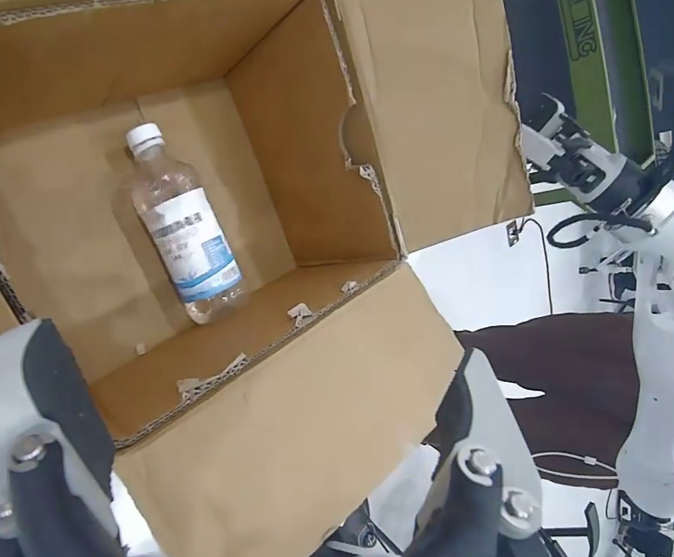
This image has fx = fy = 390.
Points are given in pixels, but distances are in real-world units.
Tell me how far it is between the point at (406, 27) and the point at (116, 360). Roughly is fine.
38 centimetres
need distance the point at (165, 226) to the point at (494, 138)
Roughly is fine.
29 centimetres
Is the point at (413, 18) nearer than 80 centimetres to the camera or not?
yes
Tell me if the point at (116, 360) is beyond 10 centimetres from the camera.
yes
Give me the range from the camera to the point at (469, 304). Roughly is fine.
200 centimetres
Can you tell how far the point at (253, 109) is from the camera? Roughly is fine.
43 centimetres
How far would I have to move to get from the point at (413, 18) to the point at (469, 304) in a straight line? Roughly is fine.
178 centimetres
